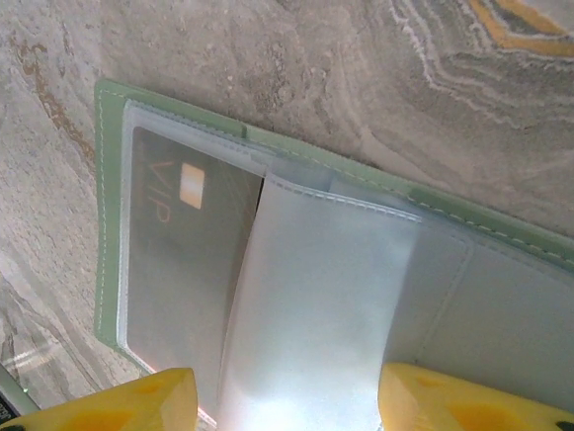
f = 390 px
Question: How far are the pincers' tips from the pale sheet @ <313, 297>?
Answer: 2.2 cm.

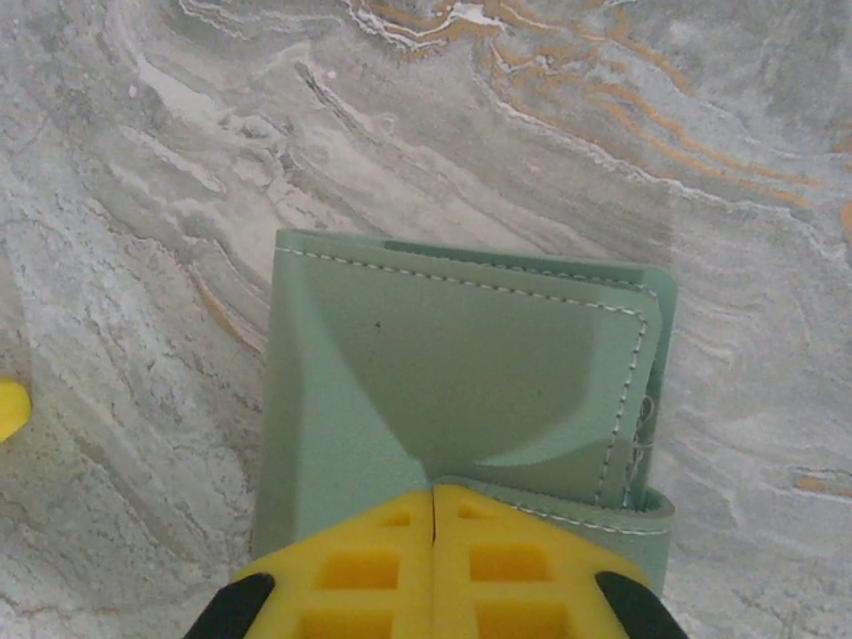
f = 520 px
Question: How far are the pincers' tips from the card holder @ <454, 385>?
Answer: 2.4 cm.

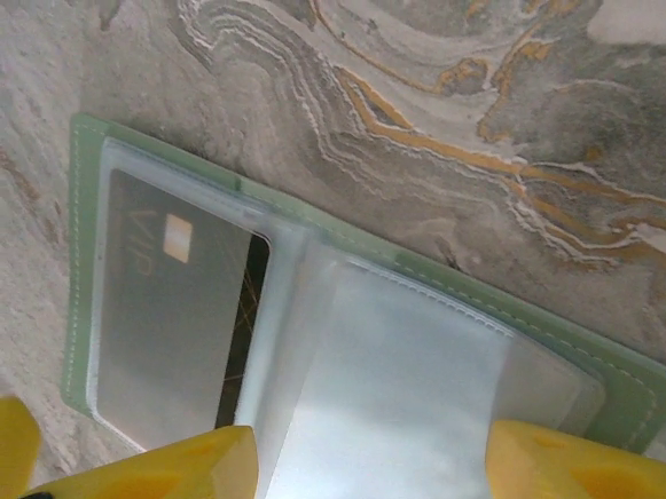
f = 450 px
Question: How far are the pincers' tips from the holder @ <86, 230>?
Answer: 10.7 cm.

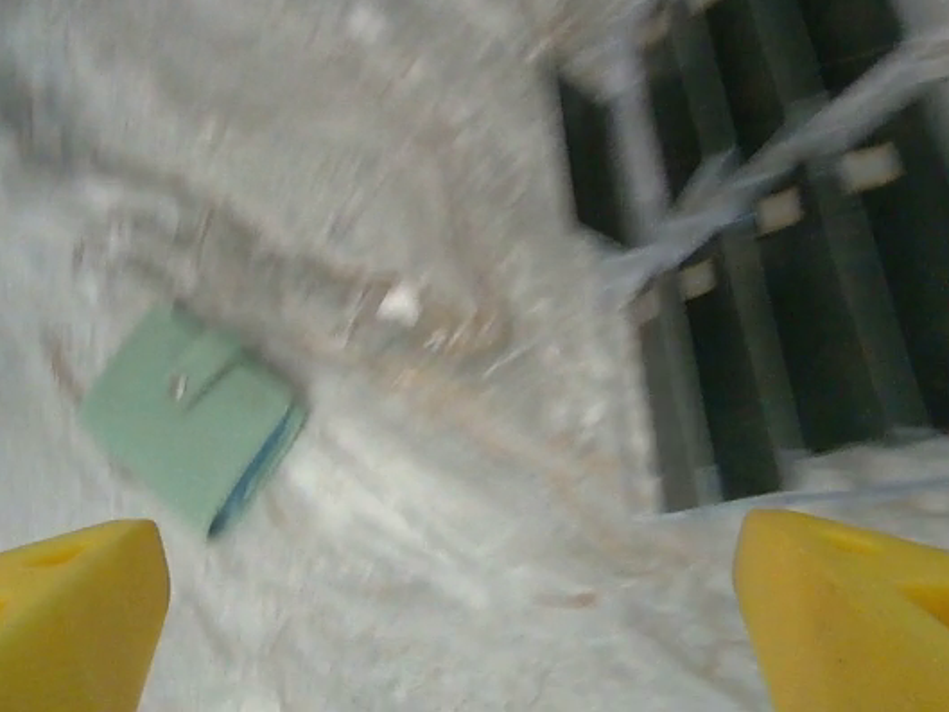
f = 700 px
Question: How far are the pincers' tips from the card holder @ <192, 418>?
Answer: 28.4 cm.

